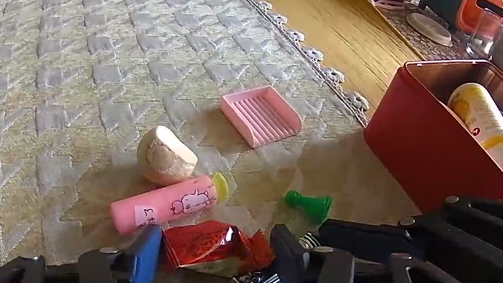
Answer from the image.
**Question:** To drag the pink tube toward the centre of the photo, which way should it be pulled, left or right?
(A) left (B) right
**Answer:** (B) right

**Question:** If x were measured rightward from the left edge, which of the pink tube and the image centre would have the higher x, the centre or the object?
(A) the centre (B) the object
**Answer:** (A) the centre

